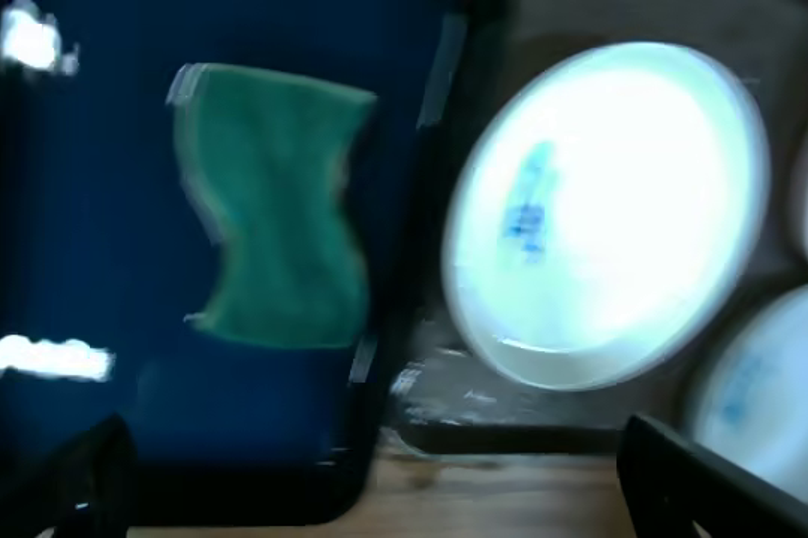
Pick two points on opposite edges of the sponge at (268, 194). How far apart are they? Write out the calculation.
Real span ≈ 11.4 cm
Opposite edges: (263, 345), (273, 72)
Span in pixels = sqrt((273 - 263)^2 + (345 - 72)^2) = 273 px
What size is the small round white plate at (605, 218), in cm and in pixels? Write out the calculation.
Real span ≈ 18.7 cm
Opposite edges: (521, 382), (688, 49)
Span in pixels = sqrt((688 - 521)^2 + (382 - 49)^2) = 373 px
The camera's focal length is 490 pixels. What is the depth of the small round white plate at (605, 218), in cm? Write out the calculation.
Distance from the camera = focal length * real span / span in pixels = 490 * 18.7 / 373 = 24.6 cm
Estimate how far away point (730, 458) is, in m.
0.353
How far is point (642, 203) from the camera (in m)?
0.271
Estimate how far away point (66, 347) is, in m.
0.219
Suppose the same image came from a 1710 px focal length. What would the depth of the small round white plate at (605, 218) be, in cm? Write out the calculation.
Distance from the camera = focal length * real span / span in pixels = 1710 * 18.7 / 373 = 85.7 cm
